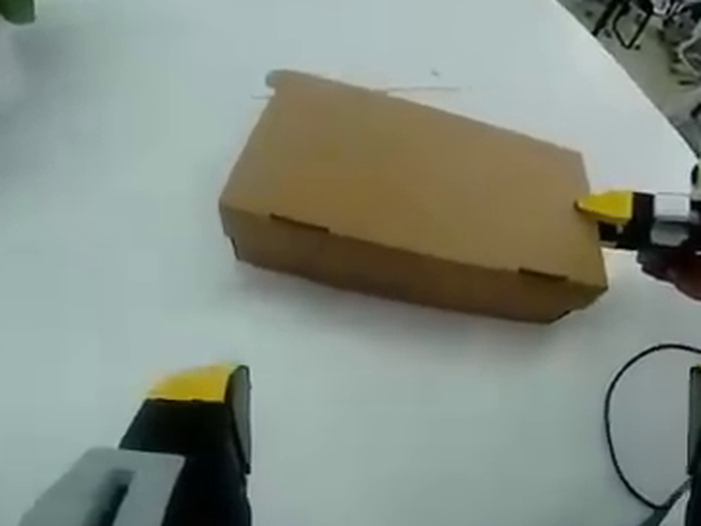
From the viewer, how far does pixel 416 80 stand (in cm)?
48.9

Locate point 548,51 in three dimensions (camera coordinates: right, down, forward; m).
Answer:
(0.344, -0.380, 0.602)

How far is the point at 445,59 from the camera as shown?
1.722 ft

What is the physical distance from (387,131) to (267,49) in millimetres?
276

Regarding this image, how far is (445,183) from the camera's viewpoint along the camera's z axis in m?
0.30

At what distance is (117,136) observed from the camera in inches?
15.18

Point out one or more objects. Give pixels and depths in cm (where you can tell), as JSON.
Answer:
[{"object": "broad white table", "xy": [111, 266]}, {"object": "closed brown cardboard shoe box", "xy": [408, 200], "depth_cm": 28.7}]

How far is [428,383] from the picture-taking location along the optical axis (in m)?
0.32

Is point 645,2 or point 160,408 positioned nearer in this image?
point 160,408

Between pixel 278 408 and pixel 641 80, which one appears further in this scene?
pixel 641 80

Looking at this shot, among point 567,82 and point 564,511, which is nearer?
point 564,511

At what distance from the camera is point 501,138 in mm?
333

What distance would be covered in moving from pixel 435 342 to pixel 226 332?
0.17 meters

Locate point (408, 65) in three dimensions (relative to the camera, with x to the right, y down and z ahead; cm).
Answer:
(7.0, -26.5, 50.4)

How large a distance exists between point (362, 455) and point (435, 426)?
63 millimetres

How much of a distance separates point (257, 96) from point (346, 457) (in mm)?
376

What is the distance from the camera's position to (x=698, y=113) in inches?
64.85

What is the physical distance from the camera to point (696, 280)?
0.26 meters
